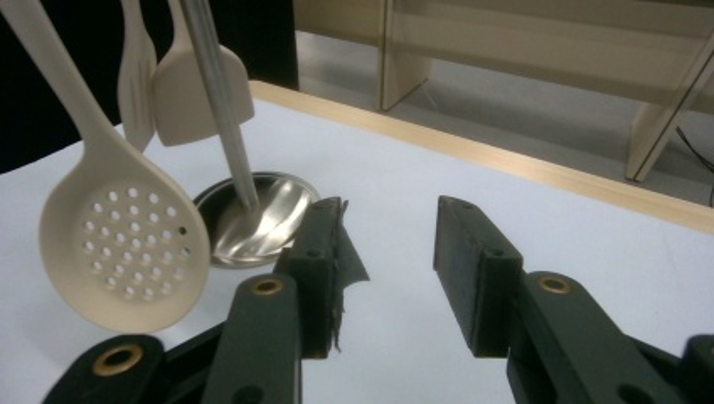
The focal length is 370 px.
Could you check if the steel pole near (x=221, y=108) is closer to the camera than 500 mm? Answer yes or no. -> yes
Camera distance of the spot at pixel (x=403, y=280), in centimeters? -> 31.8
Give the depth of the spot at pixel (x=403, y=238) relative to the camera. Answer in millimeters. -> 357
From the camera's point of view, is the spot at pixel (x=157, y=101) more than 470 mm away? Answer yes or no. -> no
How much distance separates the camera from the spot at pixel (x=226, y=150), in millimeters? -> 325
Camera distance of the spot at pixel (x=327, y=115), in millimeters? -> 580
